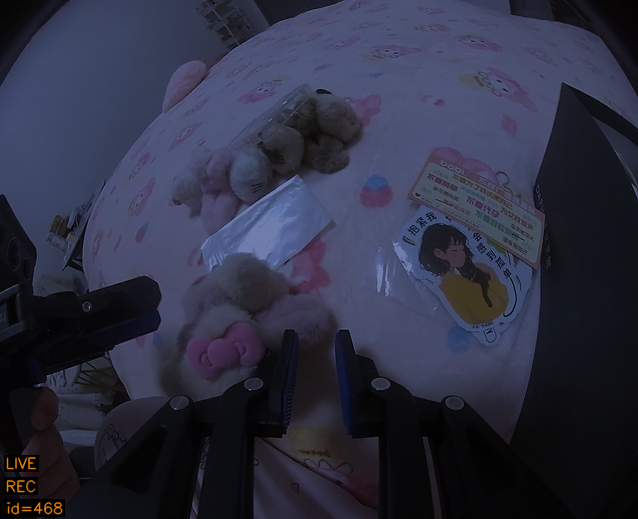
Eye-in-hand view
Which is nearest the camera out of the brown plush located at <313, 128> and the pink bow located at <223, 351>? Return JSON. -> {"answer": "pink bow"}
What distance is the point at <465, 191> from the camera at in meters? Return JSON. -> {"answer_m": 0.147}
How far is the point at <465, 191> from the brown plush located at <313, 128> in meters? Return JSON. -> {"answer_m": 0.147}
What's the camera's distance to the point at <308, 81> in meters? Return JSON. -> {"answer_m": 0.295}
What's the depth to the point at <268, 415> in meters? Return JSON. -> {"answer_m": 0.068}
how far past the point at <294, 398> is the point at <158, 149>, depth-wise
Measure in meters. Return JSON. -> {"answer_m": 0.272}
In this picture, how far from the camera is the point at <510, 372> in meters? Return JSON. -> {"answer_m": 0.103}
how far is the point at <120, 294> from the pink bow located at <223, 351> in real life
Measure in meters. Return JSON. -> {"answer_m": 0.059}
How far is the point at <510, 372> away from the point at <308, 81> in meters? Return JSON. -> {"answer_m": 0.424}
